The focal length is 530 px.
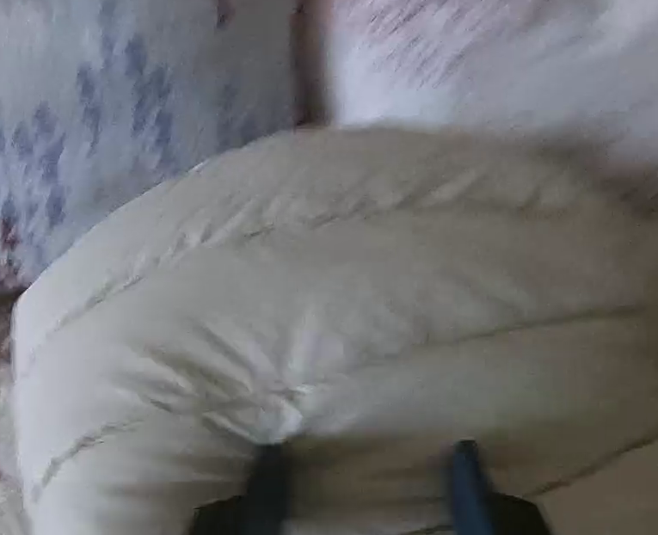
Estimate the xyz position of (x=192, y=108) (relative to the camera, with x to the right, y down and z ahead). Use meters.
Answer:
(-0.064, -0.075, 0.234)

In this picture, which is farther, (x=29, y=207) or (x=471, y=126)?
(x=471, y=126)

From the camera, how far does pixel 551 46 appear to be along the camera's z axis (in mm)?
255

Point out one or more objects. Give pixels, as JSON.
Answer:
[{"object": "cream quilted puffer jacket", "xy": [371, 299]}]

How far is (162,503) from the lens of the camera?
0.10 meters

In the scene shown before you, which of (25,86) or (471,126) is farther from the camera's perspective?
(471,126)

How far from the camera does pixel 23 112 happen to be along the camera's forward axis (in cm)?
20.2

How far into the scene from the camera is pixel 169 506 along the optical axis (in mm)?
101

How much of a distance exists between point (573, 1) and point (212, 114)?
207 mm

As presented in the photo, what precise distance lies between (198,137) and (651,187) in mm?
312

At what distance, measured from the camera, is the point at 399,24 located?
250mm

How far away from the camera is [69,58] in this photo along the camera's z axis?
19.8 cm

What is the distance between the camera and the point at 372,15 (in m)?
0.25

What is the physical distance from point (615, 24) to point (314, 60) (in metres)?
0.18

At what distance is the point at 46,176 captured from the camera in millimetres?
222

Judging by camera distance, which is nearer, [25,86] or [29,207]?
[25,86]

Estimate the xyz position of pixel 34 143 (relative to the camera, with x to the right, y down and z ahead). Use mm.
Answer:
(-135, -60, 211)
